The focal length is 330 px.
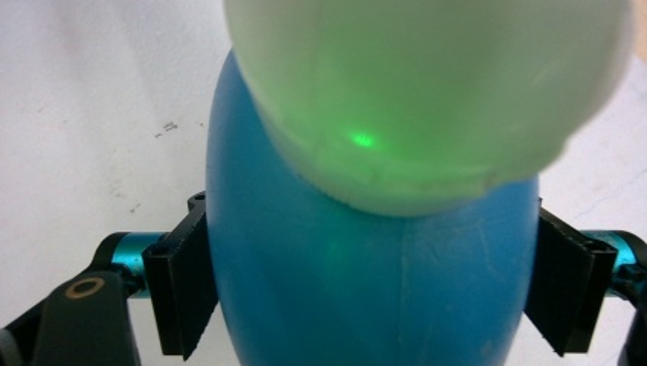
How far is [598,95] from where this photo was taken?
0.242 meters

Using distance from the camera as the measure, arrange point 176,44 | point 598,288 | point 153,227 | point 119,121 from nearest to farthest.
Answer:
1. point 598,288
2. point 153,227
3. point 119,121
4. point 176,44

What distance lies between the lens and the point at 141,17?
251 millimetres

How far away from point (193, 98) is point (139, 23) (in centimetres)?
8.0

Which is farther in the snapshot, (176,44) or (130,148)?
(176,44)

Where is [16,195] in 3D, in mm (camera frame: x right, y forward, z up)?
(-193, 207, -8)

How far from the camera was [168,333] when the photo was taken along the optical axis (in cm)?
6.7

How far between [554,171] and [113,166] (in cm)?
29.3

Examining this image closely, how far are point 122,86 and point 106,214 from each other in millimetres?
92

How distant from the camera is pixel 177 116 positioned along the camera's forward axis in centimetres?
22.6

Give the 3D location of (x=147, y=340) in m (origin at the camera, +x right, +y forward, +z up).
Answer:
(-0.098, 0.184, -0.088)

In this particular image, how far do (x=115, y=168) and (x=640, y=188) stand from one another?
348 mm

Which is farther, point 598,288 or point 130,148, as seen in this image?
point 130,148

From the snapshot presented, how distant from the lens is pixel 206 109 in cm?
22.9

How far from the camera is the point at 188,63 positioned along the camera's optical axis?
240mm

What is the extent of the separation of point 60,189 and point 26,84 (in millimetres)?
87

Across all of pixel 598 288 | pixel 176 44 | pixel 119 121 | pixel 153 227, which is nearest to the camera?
pixel 598 288

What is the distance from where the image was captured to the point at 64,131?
22.1 cm

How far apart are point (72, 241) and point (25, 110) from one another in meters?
0.103

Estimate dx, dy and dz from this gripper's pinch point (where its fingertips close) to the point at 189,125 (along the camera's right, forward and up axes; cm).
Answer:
(-9.9, 11.2, 4.5)

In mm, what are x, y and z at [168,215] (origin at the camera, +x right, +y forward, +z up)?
(-96, 206, -21)

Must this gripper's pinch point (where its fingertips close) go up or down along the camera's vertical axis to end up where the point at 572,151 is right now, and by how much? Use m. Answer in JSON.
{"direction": "up", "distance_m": 0.028}

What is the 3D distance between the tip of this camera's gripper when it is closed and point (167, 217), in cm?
14.1

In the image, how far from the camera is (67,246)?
0.650ft

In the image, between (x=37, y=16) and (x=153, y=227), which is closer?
(x=153, y=227)

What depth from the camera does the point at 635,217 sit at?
21.5 centimetres

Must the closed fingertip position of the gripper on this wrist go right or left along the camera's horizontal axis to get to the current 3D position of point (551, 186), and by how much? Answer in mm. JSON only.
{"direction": "right", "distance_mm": 144}
